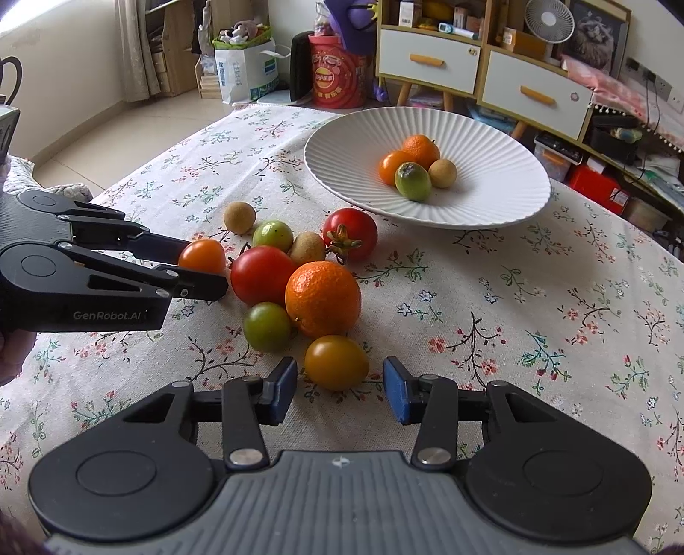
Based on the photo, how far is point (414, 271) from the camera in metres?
0.21

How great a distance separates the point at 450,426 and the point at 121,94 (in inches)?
100.63

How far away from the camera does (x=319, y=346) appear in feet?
0.50

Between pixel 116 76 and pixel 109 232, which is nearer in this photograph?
pixel 109 232

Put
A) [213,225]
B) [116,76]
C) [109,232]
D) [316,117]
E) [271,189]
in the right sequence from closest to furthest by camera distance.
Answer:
1. [109,232]
2. [213,225]
3. [271,189]
4. [316,117]
5. [116,76]

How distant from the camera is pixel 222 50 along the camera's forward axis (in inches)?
43.95

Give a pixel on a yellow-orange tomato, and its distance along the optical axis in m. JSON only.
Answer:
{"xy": [336, 362], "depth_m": 0.148}

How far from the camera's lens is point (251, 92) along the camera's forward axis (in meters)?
1.31

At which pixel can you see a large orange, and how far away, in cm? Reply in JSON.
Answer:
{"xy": [322, 299], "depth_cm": 15.6}

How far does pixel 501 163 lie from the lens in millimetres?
254

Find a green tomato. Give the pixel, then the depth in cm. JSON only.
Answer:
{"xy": [267, 325], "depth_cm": 16.3}

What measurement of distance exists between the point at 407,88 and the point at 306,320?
3.850 ft

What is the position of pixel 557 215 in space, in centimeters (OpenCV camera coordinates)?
(21.8, -7.4, 25.8)

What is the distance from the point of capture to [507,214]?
0.19 m

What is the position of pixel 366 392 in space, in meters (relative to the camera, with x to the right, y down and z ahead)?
(0.014, 0.054, 0.160)

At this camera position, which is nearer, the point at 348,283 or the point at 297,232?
the point at 348,283

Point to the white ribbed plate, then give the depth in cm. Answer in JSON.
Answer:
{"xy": [491, 205], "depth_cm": 21.6}

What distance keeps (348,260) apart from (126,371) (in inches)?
6.62

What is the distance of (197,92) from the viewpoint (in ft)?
5.29

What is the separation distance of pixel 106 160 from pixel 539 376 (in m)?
1.67

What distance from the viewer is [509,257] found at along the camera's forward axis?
0.22m
